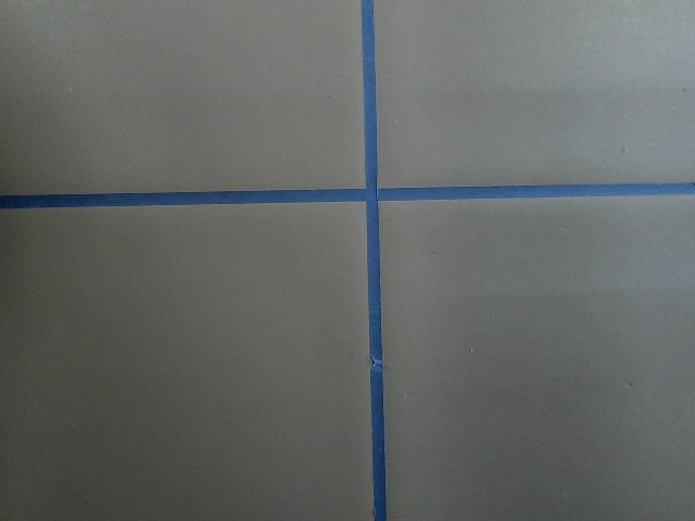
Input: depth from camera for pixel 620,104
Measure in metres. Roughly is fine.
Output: 0.41 metres.
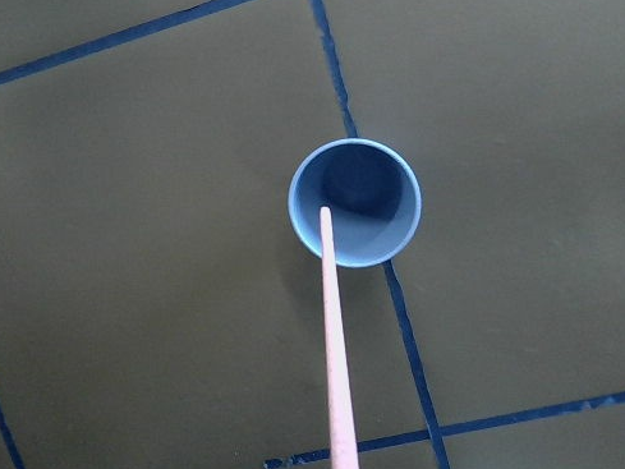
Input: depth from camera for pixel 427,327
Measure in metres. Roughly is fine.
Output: 0.50 metres.
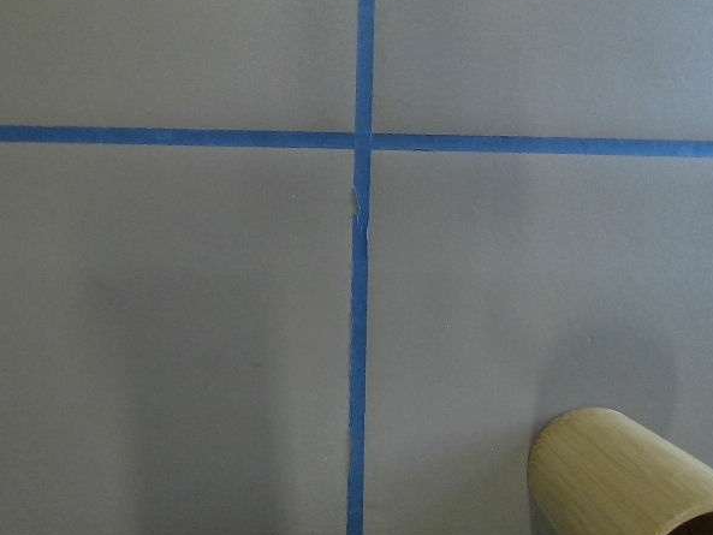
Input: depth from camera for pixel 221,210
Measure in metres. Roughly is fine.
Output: 0.34 metres.
